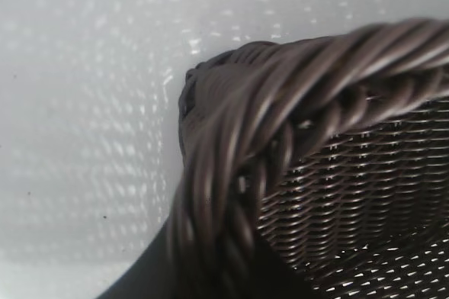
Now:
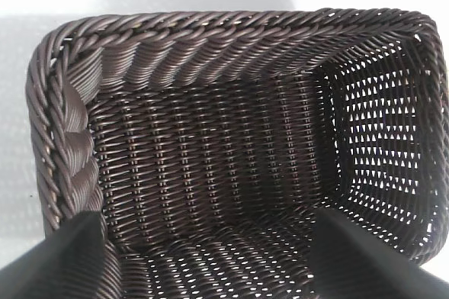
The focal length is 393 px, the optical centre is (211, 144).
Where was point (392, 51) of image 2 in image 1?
out of view
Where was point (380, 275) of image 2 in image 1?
on the gripper
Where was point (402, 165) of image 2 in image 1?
out of view
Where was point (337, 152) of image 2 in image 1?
out of view
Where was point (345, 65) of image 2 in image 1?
out of view
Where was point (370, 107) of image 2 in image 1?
out of view
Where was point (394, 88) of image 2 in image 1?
out of view
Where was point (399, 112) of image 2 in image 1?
out of view
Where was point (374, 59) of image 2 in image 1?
out of view
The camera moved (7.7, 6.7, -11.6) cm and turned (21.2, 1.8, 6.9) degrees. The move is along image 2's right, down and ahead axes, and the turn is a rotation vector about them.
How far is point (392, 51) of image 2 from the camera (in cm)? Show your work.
In image 1: out of view, so can't triangulate
Depth by eye ≈ 31.2 cm
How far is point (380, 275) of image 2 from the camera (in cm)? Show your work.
In image 1: it moves with the camera, so can't triangulate
Depth by eye ≈ 8.2 cm
